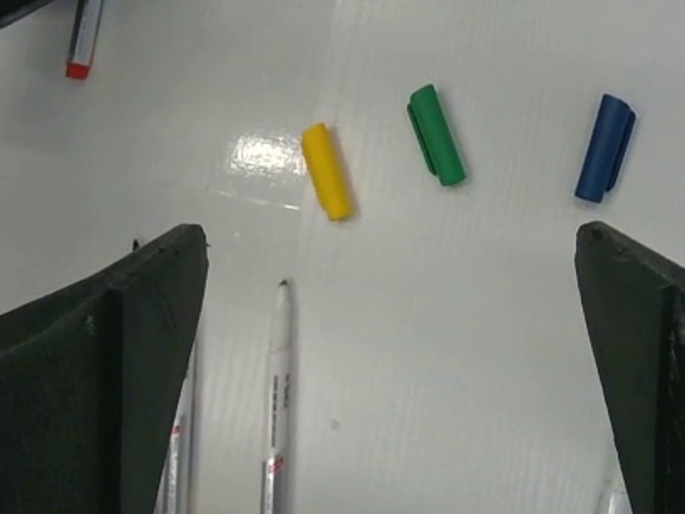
If this picture were projected onto a screen, which side would the silvery-white pen at [173, 511] be on for the audience in front: left or right?

left

Would the silvery-white pen at [173, 511] have to shift right in the image to move horizontally toward the white pen at [277, 411]?

yes

